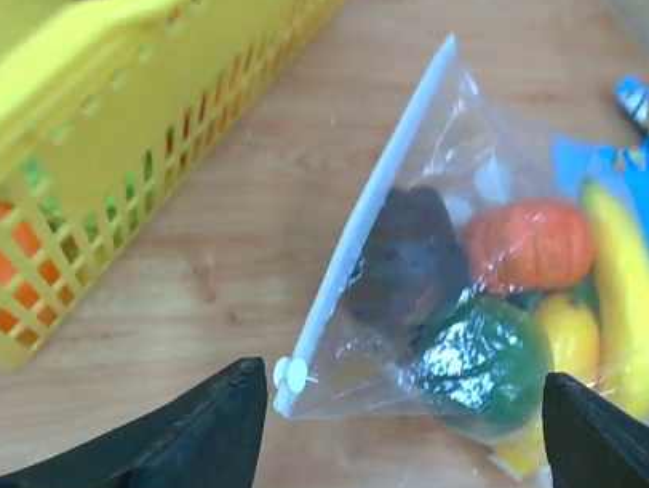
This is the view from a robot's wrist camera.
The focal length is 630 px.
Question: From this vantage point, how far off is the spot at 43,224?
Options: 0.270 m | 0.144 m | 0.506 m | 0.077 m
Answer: 0.270 m

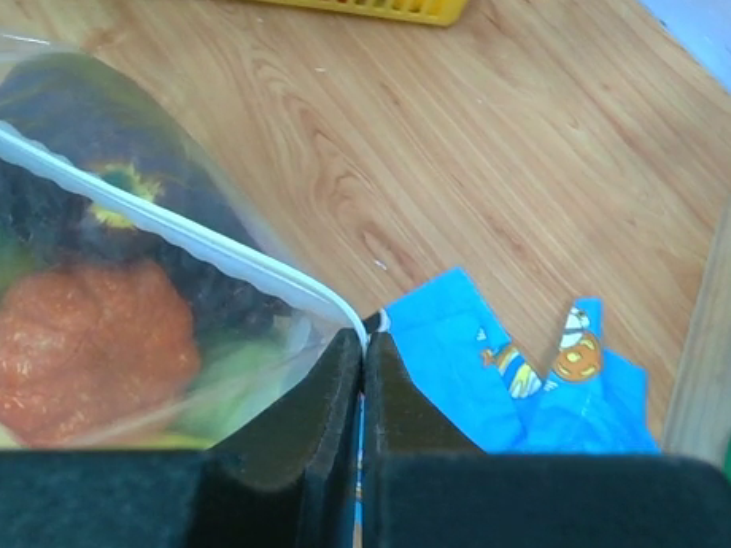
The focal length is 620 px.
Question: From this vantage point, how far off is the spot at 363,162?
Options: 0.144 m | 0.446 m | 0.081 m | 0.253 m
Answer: 0.446 m

